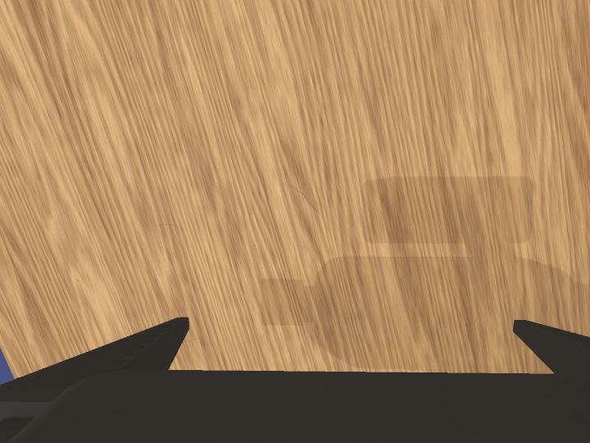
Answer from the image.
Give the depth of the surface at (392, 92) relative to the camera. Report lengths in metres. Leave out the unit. 0.142
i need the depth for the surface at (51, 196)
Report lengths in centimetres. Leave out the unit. 15.4
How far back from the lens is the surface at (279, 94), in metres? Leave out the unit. 0.143
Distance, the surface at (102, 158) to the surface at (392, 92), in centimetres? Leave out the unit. 15.2
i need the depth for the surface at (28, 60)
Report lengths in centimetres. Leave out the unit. 14.4
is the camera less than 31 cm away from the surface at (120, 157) Yes
